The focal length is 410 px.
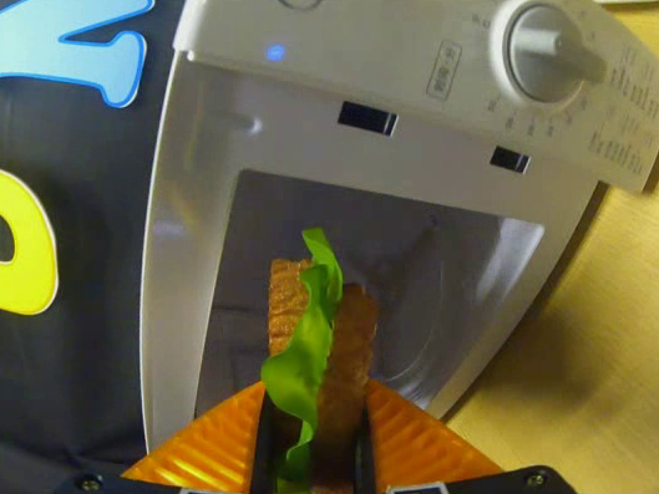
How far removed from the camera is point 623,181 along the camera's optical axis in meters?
0.17

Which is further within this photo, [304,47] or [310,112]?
[310,112]

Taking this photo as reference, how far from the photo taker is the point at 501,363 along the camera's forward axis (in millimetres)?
288

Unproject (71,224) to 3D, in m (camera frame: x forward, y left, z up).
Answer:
(0.490, 0.372, 0.031)

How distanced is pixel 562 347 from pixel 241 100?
0.26 m

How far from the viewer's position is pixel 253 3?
3.25 inches

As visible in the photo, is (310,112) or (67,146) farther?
(67,146)

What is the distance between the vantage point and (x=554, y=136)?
0.14 meters

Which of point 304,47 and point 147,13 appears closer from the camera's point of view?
point 304,47

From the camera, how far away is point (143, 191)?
49.9 centimetres

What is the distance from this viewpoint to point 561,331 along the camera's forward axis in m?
0.24

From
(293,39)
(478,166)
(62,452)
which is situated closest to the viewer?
(293,39)

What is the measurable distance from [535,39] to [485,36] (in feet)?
0.06

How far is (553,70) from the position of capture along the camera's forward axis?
112mm

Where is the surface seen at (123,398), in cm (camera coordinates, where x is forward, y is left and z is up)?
(62.1, 37.3, -32.9)

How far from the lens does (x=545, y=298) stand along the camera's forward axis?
0.848ft

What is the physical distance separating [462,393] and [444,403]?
19 millimetres

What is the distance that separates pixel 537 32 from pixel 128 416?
2.735 feet

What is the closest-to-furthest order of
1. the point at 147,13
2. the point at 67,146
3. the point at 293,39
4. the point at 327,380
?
the point at 293,39 → the point at 327,380 → the point at 147,13 → the point at 67,146

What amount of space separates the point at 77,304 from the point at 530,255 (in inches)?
24.61

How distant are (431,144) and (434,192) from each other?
2.5 cm

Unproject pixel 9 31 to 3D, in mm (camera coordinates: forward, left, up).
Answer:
(333, 438, 327)

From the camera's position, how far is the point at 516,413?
0.26 metres
